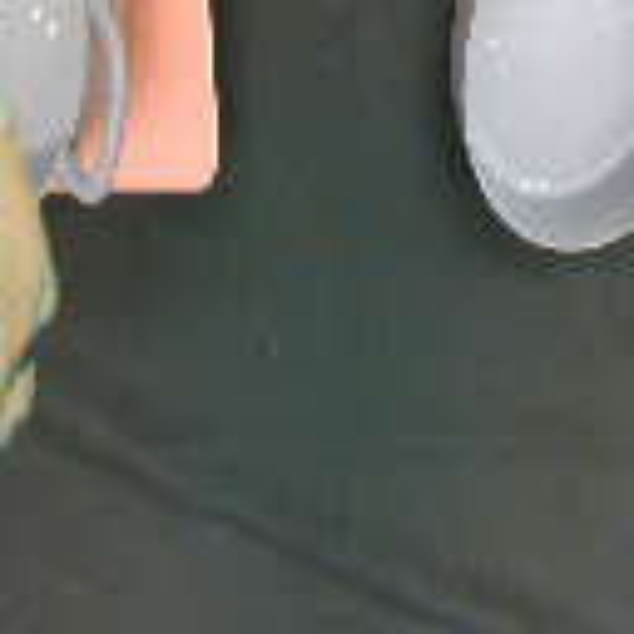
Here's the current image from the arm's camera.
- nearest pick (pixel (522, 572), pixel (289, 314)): pixel (289, 314)
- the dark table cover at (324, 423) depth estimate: 34.2 centimetres
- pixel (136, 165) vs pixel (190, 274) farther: pixel (190, 274)
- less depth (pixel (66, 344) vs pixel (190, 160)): pixel (190, 160)
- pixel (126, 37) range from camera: 25.5 centimetres
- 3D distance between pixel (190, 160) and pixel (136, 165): 2.4 centimetres
